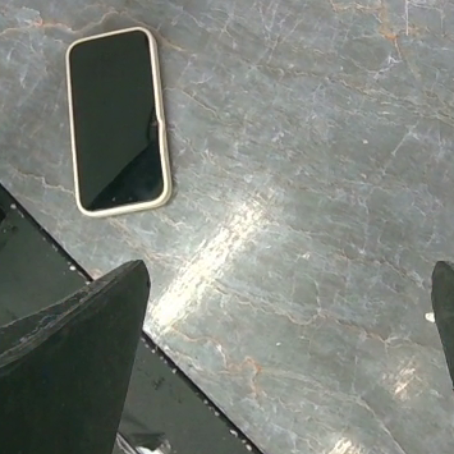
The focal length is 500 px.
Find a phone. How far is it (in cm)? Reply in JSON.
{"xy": [114, 87], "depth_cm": 40.1}
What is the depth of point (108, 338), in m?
0.118
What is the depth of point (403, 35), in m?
0.390
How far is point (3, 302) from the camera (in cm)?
39.1
